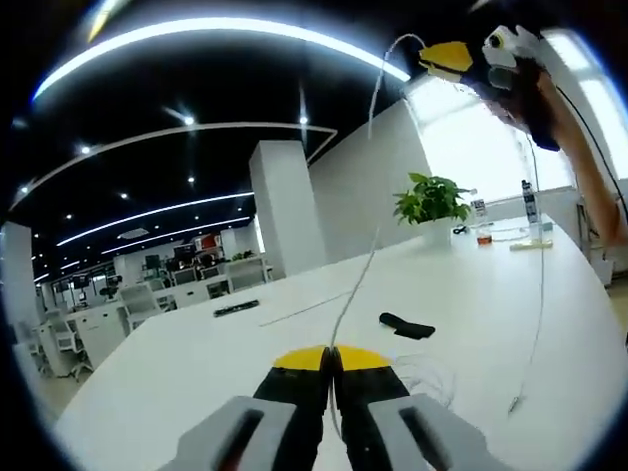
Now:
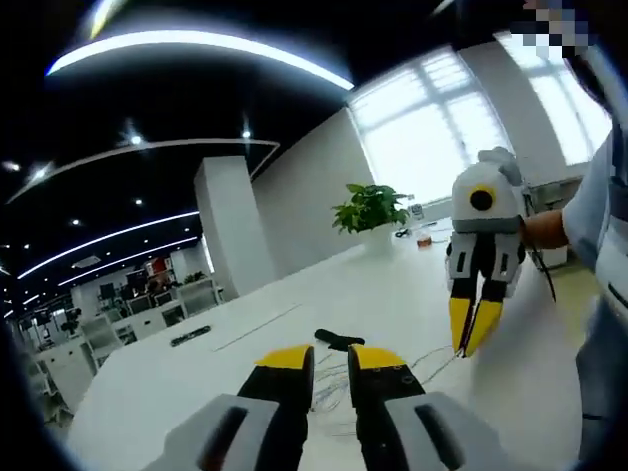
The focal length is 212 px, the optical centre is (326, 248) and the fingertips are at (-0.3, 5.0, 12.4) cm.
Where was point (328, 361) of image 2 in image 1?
[400, 348]
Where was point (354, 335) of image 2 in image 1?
[423, 323]
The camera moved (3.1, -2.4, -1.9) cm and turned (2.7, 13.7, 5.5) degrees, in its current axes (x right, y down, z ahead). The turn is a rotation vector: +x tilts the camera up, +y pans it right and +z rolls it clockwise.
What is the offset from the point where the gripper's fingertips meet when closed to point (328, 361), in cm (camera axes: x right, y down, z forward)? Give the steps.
In image 1: (400, 348)
Lens distortion: too large to triangulate
Estimated depth ≈ 24.2 cm
Right of the camera ≈ 0.3 cm
Down from the camera ≈ 14.4 cm
Offset = (right, down, depth) − fingertips = (0.3, 14.4, 24.2) − (-0.3, 5.0, 12.4) = (0.6, 9.4, 11.8) cm
Between the fingers? no
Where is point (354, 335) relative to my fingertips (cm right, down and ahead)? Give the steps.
In image 1: (423, 323)
Lens distortion: too large to triangulate
Estimated depth ≈ 30.4 cm
Right of the camera ≈ 4.3 cm
Down from the camera ≈ 13.4 cm
Offset = (right, down, depth) − fingertips = (4.3, 13.4, 30.4) − (-0.3, 5.0, 12.4) = (4.6, 8.4, 18.0) cm
Between the fingers? no
